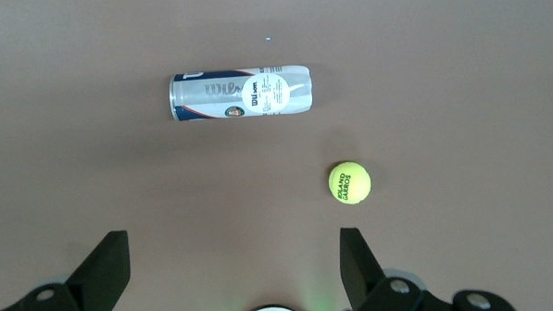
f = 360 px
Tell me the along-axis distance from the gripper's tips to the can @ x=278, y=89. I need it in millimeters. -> roughly 374 mm
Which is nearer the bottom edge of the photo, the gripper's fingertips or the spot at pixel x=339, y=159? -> the gripper's fingertips
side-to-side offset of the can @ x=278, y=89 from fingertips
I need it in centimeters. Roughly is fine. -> 4 cm right
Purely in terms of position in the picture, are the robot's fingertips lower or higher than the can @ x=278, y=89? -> lower
